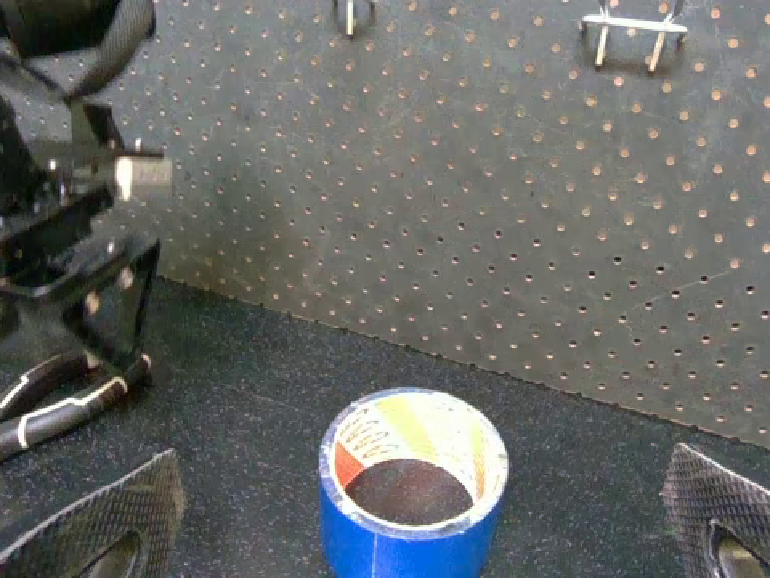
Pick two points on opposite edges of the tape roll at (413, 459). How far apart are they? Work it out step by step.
Actual size ≈ 8.2 cm
Opposite edges: (321, 483), (506, 483)
Apparent size = 506 − 321 = 185 px
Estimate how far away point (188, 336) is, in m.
0.40
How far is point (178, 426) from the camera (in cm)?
31.6
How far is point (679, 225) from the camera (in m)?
0.32
